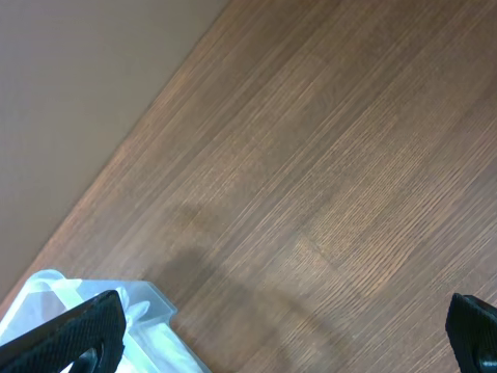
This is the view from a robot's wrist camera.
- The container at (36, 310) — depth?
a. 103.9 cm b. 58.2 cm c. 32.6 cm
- c. 32.6 cm
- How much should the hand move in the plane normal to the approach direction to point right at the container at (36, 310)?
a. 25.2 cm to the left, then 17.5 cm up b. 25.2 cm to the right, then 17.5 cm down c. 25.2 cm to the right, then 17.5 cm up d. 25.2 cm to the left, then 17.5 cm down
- d. 25.2 cm to the left, then 17.5 cm down
